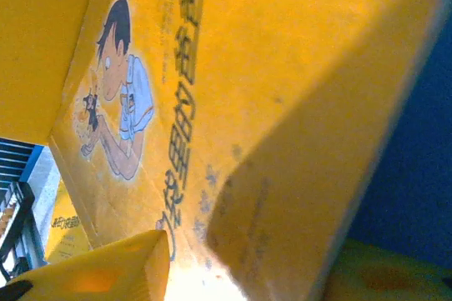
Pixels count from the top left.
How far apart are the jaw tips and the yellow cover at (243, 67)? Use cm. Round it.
5

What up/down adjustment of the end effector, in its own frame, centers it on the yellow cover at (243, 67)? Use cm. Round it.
5 up

